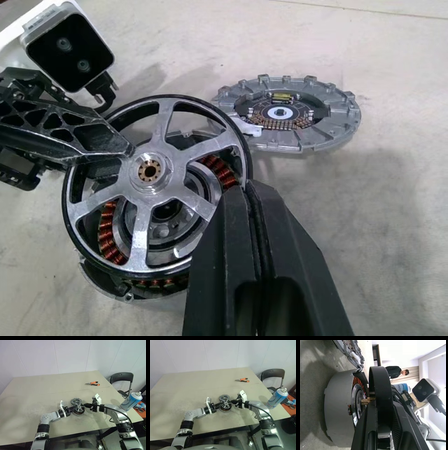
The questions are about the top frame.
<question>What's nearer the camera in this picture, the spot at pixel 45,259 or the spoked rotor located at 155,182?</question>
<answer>The spoked rotor located at 155,182.</answer>
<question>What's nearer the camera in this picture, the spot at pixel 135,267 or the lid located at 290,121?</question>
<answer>The spot at pixel 135,267.</answer>
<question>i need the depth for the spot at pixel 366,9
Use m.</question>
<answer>Roughly 0.228 m.</answer>
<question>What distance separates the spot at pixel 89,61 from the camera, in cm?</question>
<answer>Roughly 18.3 cm.</answer>
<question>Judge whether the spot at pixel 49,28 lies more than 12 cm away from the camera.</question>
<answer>Yep.</answer>
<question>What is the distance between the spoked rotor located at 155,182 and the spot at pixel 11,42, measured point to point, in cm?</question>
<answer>Roughly 13.4 cm.</answer>
